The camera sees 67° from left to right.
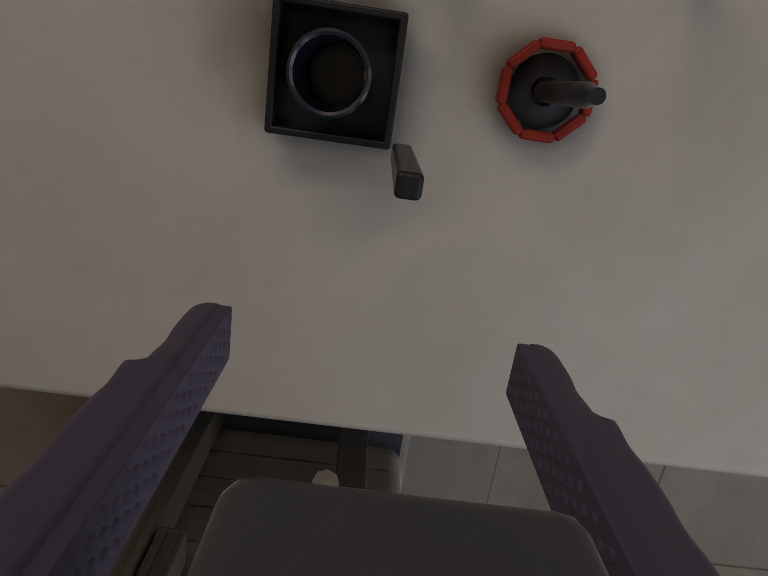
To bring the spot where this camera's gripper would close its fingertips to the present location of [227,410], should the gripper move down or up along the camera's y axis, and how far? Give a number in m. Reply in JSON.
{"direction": "down", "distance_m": 0.098}

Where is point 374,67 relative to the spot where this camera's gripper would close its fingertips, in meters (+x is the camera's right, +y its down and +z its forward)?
(-0.004, -0.184, 0.269)

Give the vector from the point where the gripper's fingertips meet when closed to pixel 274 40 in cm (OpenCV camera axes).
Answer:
(-7.5, -19.5, 24.7)

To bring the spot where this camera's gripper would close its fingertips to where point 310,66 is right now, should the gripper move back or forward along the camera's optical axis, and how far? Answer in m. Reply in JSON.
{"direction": "forward", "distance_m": 0.263}

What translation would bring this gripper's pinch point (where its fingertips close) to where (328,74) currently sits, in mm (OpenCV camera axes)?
(-38, -177, 265)

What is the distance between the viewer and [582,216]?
0.488 metres

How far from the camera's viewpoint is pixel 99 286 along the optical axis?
0.509 m

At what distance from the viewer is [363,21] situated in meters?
0.426

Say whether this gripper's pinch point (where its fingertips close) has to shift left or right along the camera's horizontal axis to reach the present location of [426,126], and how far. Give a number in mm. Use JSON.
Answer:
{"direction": "right", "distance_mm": 37}

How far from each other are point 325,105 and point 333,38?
0.048 meters

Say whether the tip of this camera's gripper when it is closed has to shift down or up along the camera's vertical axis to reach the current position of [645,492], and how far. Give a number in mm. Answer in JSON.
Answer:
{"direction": "down", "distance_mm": 19}

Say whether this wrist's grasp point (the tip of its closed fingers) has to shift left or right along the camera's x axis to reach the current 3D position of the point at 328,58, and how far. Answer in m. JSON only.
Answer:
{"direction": "left", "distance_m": 0.038}

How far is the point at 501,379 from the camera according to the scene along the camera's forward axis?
54.1cm

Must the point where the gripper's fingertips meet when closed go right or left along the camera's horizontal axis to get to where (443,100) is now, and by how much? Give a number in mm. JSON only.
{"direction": "right", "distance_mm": 50}

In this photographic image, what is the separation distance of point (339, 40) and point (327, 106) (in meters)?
0.046

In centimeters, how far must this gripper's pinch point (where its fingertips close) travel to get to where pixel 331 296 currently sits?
34.8

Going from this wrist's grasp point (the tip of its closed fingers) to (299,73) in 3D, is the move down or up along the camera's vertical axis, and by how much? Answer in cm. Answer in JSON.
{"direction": "up", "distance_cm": 16.8}

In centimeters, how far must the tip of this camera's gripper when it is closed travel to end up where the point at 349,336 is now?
36.0

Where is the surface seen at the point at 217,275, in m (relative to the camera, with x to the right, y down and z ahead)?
(-0.145, -0.011, 0.506)

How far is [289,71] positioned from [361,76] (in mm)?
71
